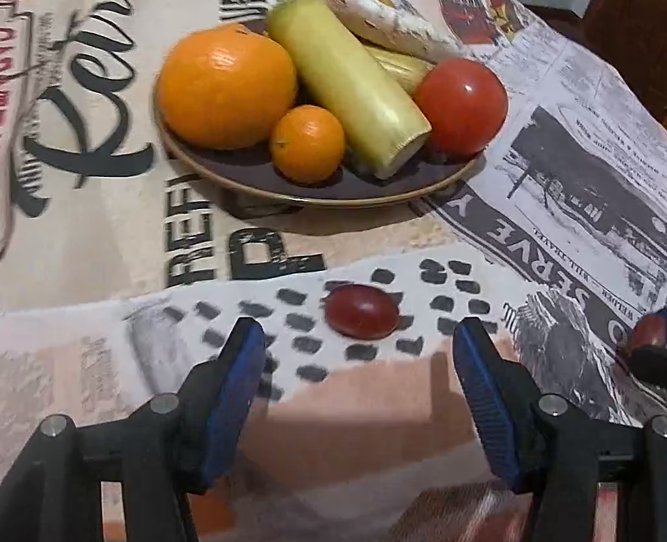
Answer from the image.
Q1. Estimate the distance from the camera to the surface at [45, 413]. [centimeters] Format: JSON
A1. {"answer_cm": 12.4}

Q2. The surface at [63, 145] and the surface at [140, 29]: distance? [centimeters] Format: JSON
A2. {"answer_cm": 13.8}

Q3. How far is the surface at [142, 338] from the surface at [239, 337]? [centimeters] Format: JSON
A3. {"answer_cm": 6.1}

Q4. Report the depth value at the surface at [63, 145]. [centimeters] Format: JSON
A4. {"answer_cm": 18.6}

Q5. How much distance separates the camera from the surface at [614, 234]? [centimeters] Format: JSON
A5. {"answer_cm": 20.0}

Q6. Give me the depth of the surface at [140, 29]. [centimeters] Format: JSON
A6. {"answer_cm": 25.4}

